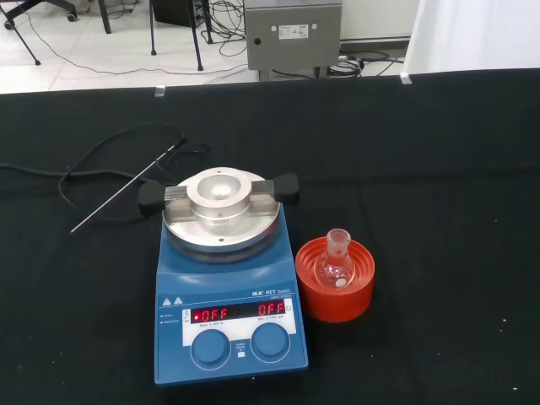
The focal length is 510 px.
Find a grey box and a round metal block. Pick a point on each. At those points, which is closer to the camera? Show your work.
Grey box: at (294, 32), depth ≈ 229.4 cm
Round metal block: at (221, 208), depth ≈ 58.5 cm
Comparison: 58.5 < 229.4
Answer: round metal block
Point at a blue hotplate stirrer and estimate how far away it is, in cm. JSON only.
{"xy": [229, 304], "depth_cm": 56.2}
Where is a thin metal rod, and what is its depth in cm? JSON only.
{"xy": [100, 207], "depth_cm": 76.7}
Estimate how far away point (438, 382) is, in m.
0.54
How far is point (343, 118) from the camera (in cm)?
94.4
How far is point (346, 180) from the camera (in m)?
0.81
